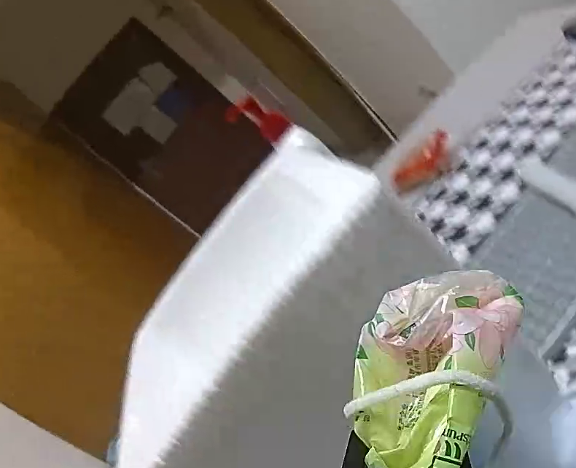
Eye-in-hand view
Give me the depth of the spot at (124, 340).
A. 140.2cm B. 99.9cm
A. 140.2cm

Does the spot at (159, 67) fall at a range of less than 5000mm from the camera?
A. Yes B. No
A. Yes

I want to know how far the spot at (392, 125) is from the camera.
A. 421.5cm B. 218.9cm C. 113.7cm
B. 218.9cm

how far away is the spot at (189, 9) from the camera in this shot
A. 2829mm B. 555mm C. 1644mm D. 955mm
A. 2829mm

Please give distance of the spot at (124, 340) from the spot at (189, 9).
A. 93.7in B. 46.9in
A. 93.7in

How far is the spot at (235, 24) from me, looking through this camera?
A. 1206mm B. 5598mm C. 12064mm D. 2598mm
D. 2598mm

